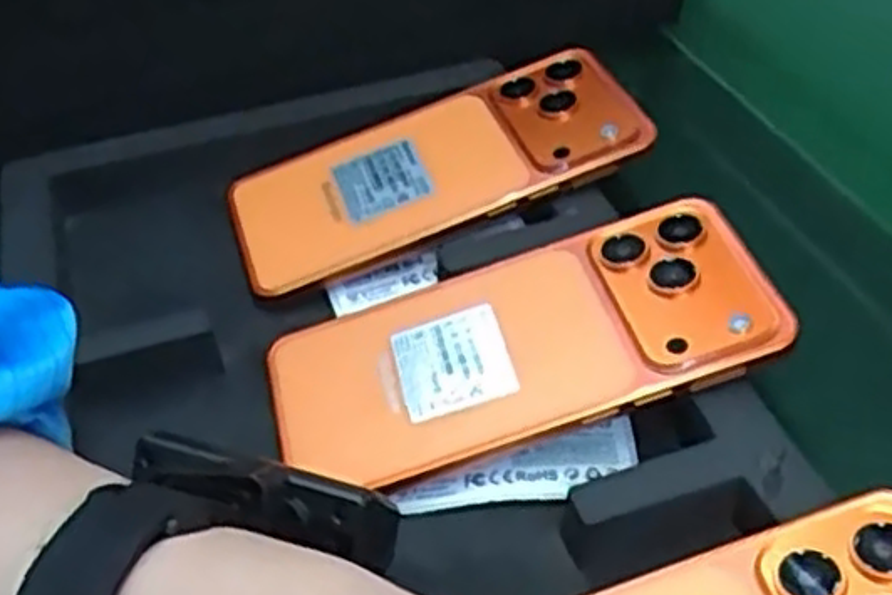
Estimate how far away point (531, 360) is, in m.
0.341
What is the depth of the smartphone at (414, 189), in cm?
42.1
